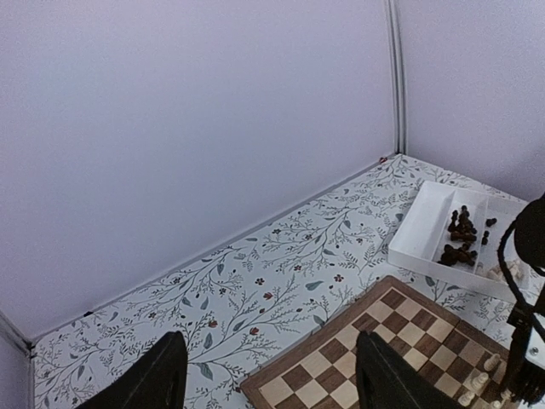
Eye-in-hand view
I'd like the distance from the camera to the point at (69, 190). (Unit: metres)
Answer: 0.430 metres
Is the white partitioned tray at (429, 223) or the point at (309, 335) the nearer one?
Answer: The point at (309, 335)
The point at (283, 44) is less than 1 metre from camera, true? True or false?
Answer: True
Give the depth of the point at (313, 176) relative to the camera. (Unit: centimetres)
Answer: 72.6 centimetres
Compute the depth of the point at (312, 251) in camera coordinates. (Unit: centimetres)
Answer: 55.7 centimetres
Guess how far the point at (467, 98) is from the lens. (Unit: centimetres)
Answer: 61.2 centimetres
